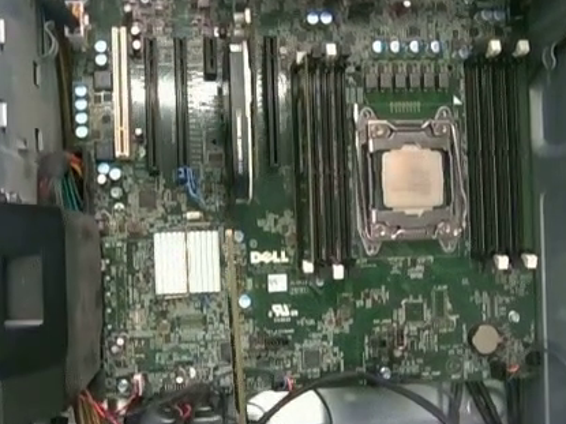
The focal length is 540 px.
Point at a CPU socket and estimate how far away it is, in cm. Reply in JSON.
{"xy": [409, 161], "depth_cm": 37.3}
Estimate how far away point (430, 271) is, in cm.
38.0
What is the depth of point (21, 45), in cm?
28.2
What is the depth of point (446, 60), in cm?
38.1
